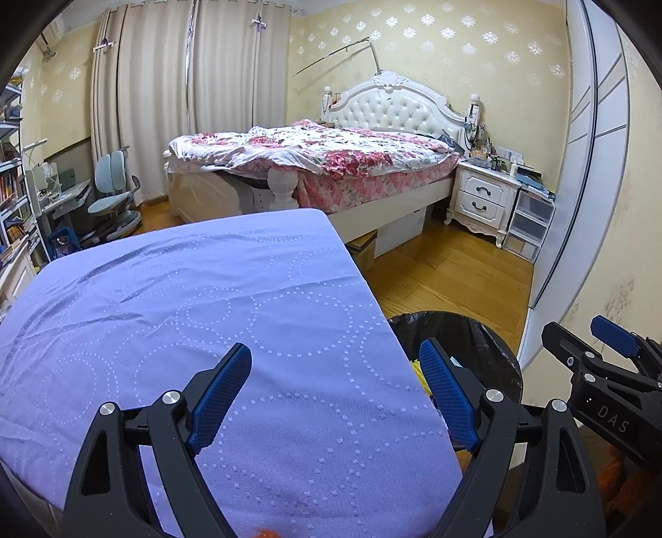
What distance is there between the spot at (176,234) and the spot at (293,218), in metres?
0.226 metres
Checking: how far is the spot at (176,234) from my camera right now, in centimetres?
40.8 centimetres
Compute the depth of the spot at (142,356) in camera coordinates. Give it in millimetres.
197 millimetres
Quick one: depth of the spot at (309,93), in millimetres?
2719 millimetres
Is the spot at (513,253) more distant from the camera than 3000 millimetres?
No
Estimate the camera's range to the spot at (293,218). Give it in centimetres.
45.3 centimetres
